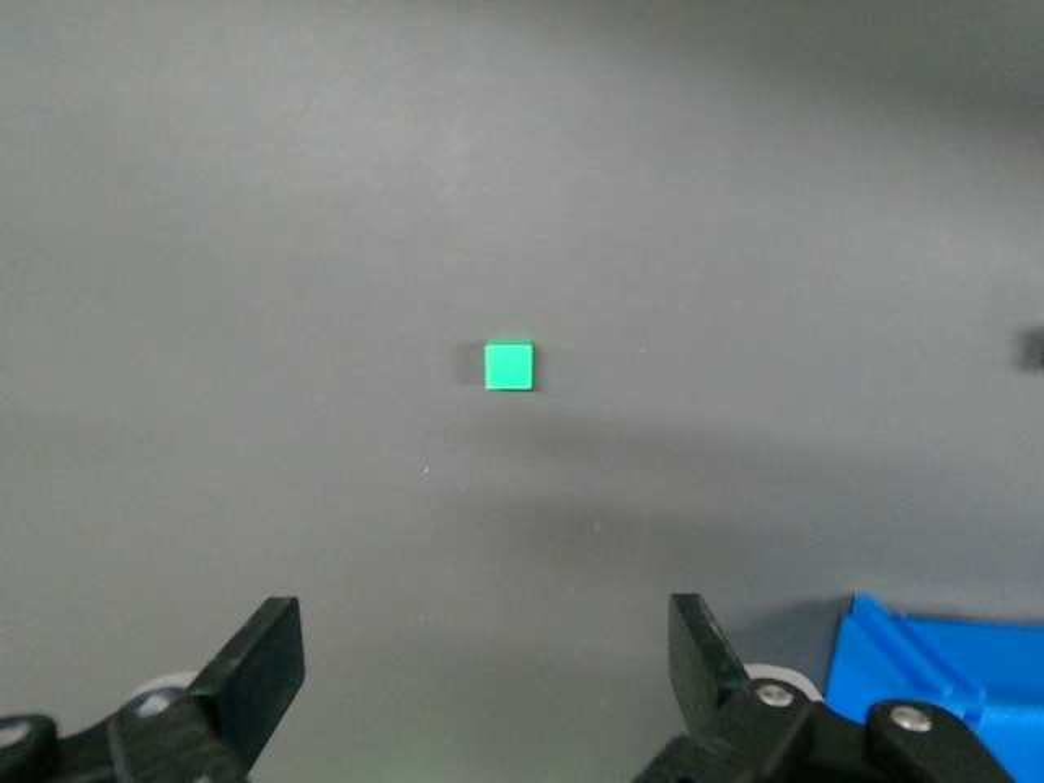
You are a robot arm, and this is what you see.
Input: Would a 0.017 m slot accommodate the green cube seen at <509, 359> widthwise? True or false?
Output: False
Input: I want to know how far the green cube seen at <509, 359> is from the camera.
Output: 0.513 m
